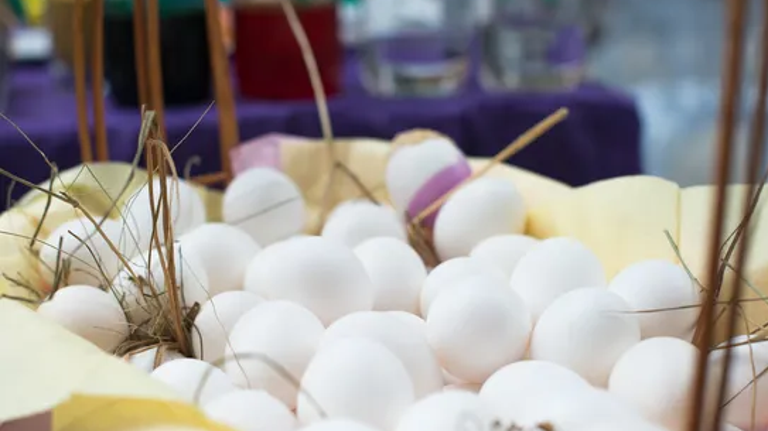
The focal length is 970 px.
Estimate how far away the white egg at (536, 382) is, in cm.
39.2
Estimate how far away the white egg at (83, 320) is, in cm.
45.3
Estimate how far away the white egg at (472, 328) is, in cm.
43.8
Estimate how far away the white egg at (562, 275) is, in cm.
48.4
